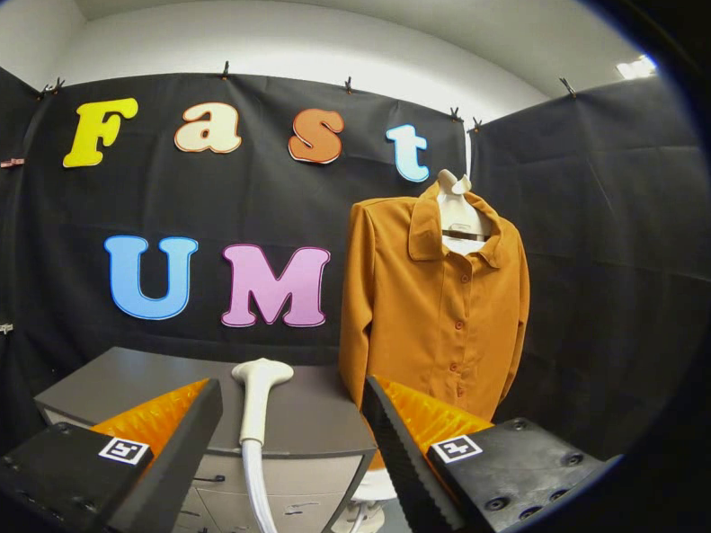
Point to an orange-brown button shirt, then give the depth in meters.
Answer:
(435, 304), 0.541 meters

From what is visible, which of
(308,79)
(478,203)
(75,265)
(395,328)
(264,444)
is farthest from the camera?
(308,79)

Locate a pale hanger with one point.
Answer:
(457, 209)

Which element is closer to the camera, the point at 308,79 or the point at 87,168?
the point at 87,168

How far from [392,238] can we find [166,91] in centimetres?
105.3

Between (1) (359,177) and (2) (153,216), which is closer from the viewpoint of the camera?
(2) (153,216)

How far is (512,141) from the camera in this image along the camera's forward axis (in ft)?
3.640

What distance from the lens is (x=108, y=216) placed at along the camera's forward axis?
0.714m

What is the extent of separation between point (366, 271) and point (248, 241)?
582 mm

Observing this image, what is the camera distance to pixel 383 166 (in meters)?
1.136

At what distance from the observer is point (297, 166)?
1001 mm

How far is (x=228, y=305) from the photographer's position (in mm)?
917

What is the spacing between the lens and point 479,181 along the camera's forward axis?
1.334 metres

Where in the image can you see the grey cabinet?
(145,380)

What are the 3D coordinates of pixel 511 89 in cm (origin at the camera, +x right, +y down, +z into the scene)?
(126.0, -144.0, 156.1)

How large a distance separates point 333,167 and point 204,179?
1.563 feet

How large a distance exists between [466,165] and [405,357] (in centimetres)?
123.4

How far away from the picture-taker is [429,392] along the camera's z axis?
533mm

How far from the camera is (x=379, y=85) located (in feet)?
3.727

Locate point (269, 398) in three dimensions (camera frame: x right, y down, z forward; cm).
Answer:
(-14.4, 27.8, 46.8)
